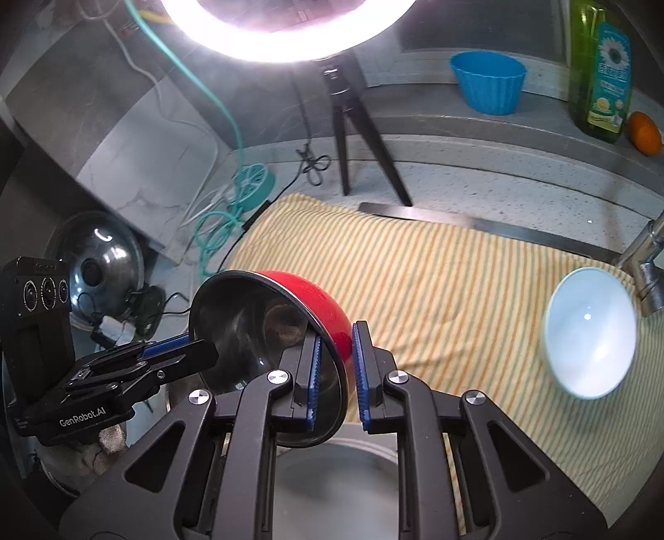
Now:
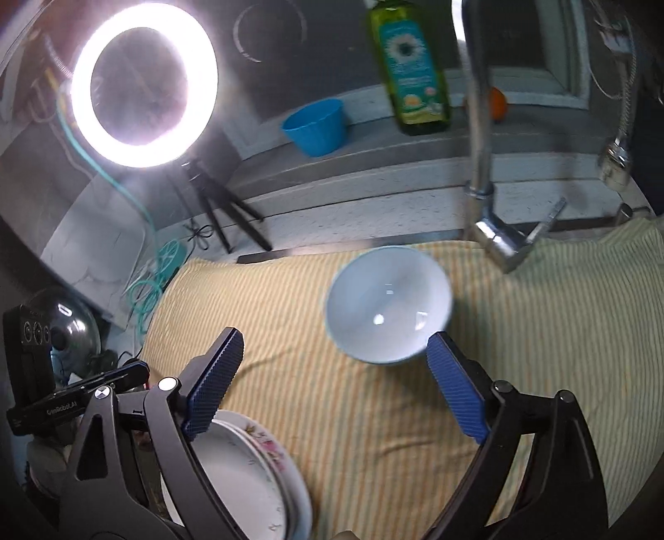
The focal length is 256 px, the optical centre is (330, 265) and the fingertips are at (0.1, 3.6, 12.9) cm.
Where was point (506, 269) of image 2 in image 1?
[646, 314]
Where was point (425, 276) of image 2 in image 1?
[617, 313]
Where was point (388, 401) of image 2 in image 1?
[547, 424]
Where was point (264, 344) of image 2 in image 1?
[424, 339]
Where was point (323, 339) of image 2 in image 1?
[501, 347]
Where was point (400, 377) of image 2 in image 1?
[562, 401]
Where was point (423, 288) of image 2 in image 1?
[611, 323]
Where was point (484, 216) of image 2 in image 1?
[648, 260]
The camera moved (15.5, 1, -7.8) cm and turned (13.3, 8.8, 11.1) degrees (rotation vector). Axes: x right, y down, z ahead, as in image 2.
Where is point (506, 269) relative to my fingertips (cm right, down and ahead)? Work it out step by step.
In image 1: (646, 314)
Lens distortion: too large to triangulate
Depth ≈ 22.2 cm
Right of the camera ≈ 18.6 cm
Down from the camera ≈ 0.4 cm
Offset = (right, down, depth) − fingertips = (18.6, 0.4, 22.2) − (0.1, 3.6, 12.9) = (18.5, -3.2, 9.3) cm
Is that point where the fingertips would close? no
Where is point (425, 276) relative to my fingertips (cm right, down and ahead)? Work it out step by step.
In image 1: (617, 313)
Lens distortion: too large to triangulate
Depth ≈ 23.2 cm
Right of the camera ≈ 9.1 cm
Down from the camera ≈ 1.0 cm
Offset = (right, down, depth) − fingertips = (9.1, 1.0, 23.2) − (0.1, 3.6, 12.9) = (9.0, -2.6, 10.3) cm
Is that point where the fingertips would close? no
